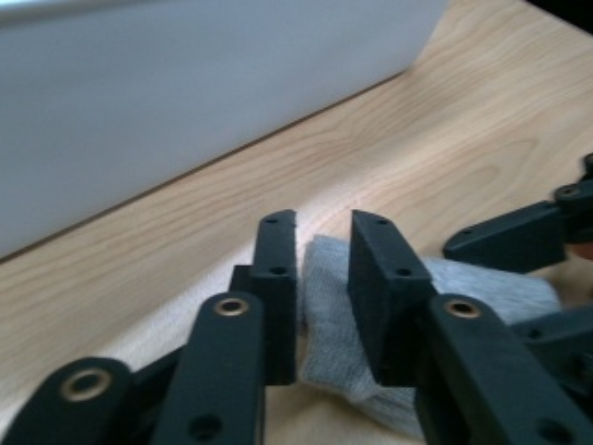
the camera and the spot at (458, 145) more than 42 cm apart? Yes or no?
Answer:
no
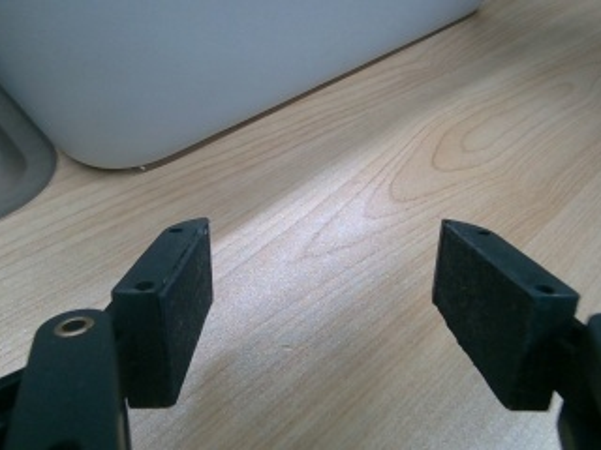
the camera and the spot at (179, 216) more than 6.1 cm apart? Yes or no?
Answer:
yes
